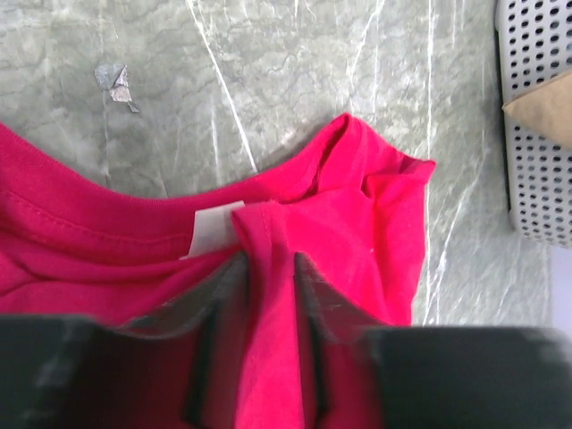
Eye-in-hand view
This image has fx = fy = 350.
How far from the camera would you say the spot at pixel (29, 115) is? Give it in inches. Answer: 4.6
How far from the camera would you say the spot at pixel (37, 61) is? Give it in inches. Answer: 4.6
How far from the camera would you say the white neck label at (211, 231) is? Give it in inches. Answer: 5.8
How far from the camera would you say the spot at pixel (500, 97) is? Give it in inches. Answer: 15.2
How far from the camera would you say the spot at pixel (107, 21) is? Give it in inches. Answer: 5.1
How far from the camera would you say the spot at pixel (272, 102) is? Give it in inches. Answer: 7.2
